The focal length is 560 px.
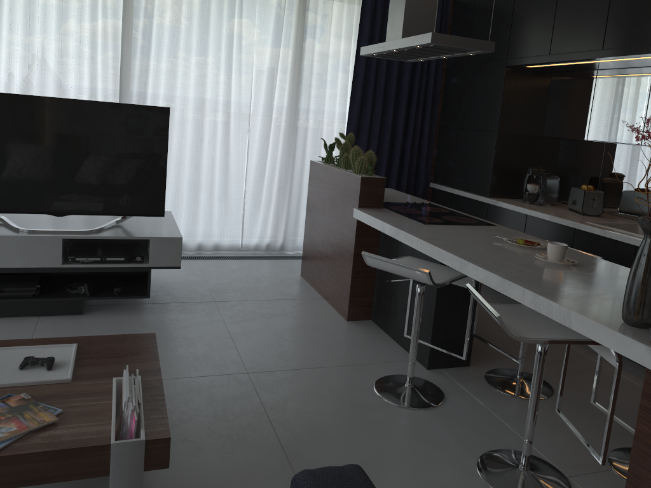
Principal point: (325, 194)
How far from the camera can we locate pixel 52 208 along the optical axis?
11.1ft

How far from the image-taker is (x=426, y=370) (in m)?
3.07

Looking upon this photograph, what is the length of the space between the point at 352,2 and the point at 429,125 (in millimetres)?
1401

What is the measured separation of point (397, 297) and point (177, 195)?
237cm

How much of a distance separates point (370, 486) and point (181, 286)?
10.0ft

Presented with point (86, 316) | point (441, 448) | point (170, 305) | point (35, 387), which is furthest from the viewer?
point (170, 305)

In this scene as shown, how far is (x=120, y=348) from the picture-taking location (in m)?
2.22

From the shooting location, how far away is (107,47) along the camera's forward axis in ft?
15.0

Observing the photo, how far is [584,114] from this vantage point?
445cm

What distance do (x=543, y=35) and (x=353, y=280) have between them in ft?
7.74

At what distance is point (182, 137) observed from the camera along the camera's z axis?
4.86 meters

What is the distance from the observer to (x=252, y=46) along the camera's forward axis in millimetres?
4939

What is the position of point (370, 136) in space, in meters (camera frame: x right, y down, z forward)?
(0.43, -0.55, 5.43)

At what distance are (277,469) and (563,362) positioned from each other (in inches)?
48.5

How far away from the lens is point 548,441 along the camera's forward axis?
2.47m

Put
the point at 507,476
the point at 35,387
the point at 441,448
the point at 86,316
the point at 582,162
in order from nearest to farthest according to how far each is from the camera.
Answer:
the point at 35,387 < the point at 507,476 < the point at 441,448 < the point at 86,316 < the point at 582,162

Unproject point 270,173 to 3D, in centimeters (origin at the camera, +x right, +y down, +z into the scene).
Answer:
(-51, -19, 519)

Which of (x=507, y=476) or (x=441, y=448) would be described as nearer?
(x=507, y=476)

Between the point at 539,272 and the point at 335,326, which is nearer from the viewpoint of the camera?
the point at 539,272

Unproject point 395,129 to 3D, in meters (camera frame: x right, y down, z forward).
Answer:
(0.68, -0.63, 5.52)

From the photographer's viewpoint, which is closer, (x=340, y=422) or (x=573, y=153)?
(x=340, y=422)

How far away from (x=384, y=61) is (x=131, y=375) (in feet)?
13.2

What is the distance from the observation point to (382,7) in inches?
205
